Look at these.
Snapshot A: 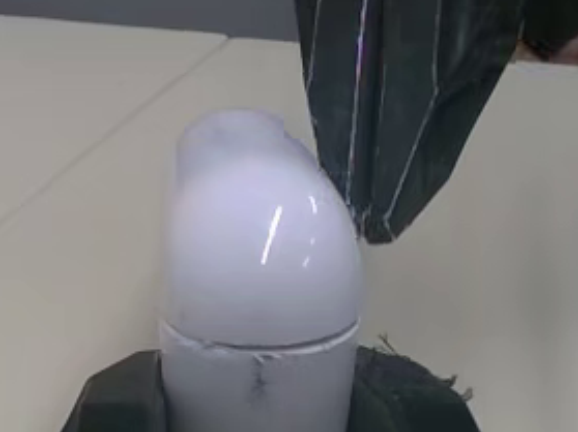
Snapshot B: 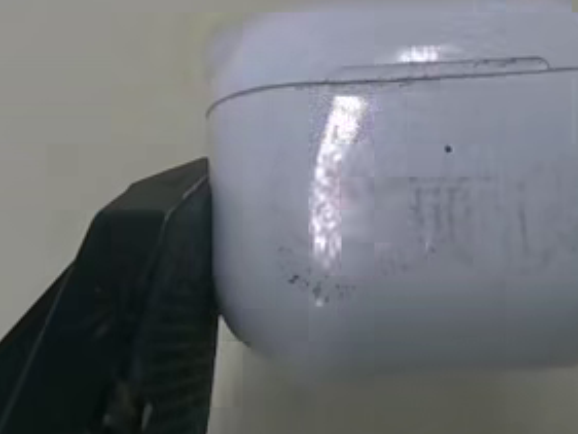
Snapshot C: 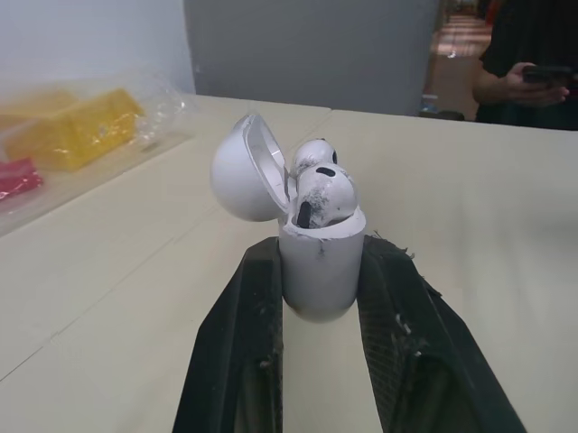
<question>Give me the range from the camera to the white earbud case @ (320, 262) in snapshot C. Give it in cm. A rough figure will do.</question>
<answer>Approximately 7cm</answer>
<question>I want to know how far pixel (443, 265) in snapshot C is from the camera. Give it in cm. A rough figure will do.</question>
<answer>Approximately 27cm</answer>
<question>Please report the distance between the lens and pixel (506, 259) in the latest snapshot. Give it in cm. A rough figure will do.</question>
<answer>Approximately 27cm</answer>
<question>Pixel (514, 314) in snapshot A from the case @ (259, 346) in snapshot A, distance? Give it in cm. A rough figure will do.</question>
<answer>Approximately 25cm</answer>
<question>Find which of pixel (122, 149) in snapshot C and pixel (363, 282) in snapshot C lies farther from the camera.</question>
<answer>Pixel (122, 149) in snapshot C</answer>
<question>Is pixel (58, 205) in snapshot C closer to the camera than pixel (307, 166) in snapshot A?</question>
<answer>No</answer>
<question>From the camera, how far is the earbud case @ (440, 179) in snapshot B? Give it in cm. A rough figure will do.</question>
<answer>Approximately 8cm</answer>
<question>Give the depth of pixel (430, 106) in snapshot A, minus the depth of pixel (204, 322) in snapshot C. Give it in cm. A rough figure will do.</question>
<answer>4cm</answer>
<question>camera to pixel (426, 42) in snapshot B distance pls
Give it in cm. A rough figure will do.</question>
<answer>Approximately 9cm</answer>
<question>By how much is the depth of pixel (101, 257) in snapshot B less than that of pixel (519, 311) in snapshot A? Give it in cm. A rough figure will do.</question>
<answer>23cm</answer>
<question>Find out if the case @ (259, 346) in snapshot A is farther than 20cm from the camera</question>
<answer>No</answer>
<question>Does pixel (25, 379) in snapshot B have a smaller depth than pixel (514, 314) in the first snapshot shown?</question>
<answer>Yes</answer>
